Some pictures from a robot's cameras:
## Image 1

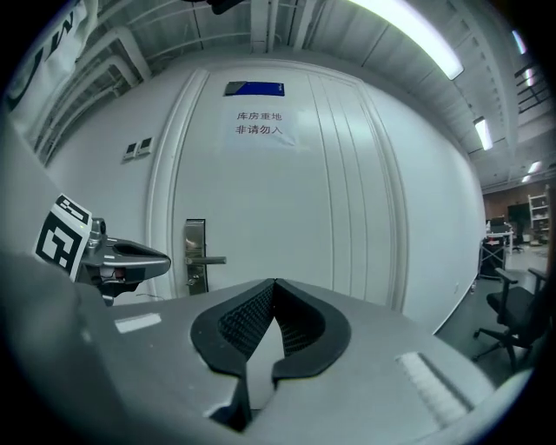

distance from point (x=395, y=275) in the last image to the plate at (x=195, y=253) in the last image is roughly 793 mm
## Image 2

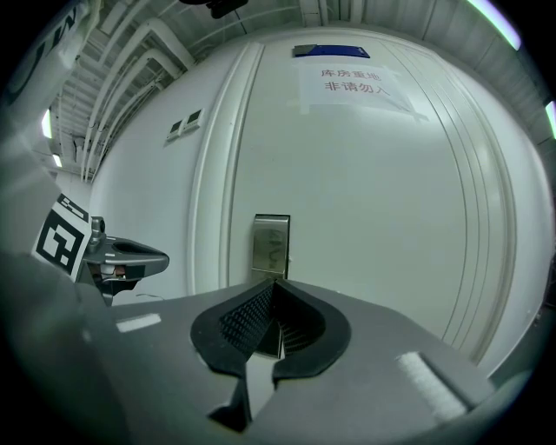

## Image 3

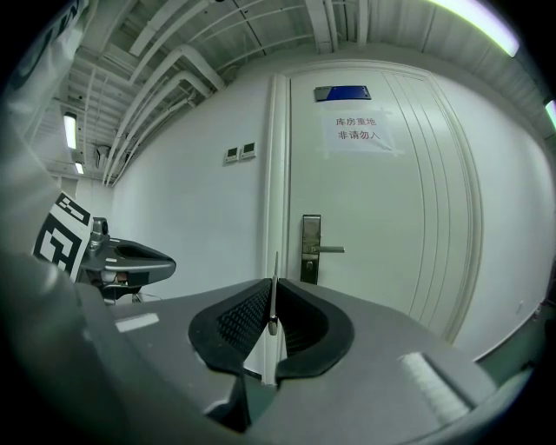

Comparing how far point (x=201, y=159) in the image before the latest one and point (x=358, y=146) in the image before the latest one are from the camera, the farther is point (x=201, y=159) in the image before the latest one.
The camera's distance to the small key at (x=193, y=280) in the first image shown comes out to 362 mm.
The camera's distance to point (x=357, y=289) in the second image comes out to 196 mm.
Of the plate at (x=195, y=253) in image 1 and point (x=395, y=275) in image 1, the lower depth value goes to the plate at (x=195, y=253) in image 1.
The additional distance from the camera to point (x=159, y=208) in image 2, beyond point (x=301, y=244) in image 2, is 130 mm.
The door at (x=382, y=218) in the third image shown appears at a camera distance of 407 mm.
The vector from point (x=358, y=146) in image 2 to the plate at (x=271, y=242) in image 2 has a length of 252 mm.
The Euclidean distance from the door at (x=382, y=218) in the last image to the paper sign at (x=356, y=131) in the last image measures 374 mm.
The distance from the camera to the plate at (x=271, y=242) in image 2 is 234 mm.
